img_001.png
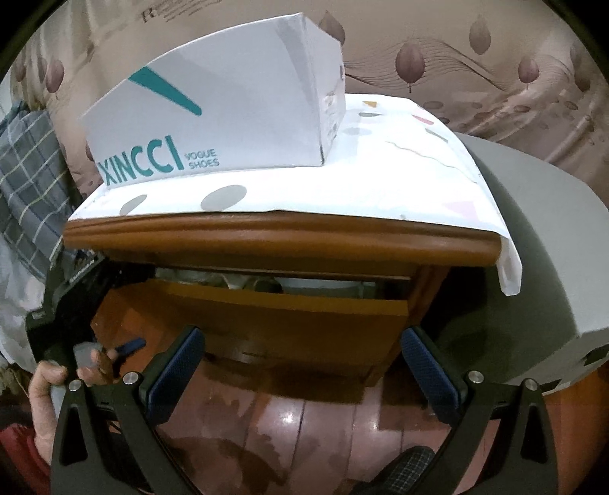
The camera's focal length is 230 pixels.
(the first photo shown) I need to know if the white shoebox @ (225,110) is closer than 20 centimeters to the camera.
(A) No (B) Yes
(B)
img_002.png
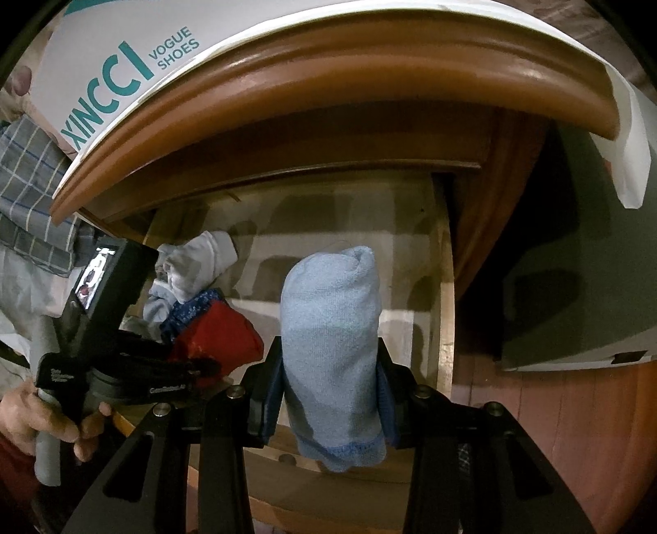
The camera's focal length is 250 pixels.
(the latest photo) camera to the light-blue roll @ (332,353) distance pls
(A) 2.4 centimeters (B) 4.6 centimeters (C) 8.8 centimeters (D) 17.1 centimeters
(C)
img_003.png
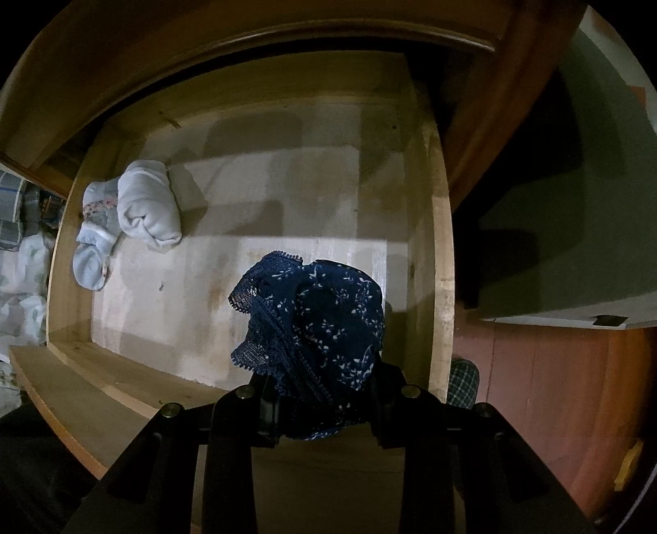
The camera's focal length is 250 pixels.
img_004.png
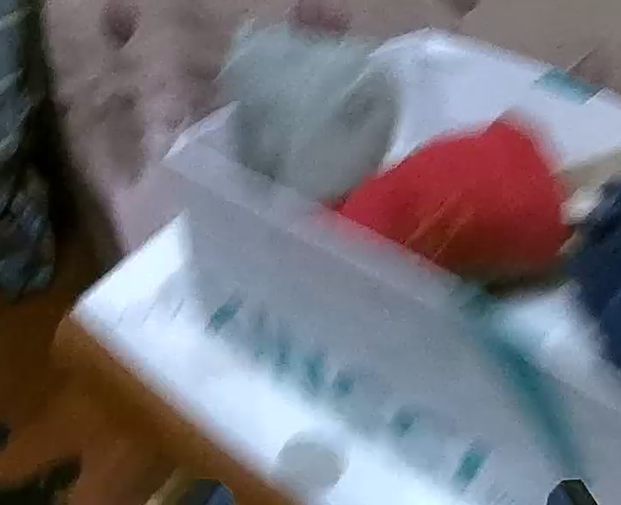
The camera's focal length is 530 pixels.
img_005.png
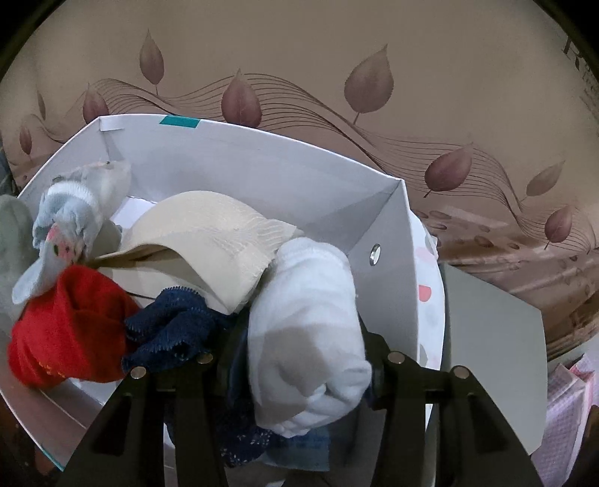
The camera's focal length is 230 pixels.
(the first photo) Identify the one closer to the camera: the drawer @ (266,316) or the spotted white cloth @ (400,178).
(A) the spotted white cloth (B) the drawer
(A)
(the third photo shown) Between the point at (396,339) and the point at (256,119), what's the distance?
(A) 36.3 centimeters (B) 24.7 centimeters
(B)
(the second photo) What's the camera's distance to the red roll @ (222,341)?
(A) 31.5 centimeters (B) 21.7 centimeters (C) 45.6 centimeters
(B)
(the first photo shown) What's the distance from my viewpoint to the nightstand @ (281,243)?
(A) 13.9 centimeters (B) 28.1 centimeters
(A)
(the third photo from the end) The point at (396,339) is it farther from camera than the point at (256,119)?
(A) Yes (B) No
(B)
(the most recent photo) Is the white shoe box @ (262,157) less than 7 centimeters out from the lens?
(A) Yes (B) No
(B)
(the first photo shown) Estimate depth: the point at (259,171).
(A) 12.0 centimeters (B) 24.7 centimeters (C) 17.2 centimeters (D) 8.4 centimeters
(C)
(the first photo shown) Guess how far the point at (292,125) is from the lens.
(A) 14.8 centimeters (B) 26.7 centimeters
(A)
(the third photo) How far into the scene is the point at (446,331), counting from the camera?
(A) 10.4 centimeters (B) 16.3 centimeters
(A)
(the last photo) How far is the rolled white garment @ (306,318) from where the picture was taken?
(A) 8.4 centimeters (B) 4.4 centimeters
(A)
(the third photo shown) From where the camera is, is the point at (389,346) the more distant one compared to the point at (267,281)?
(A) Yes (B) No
(A)
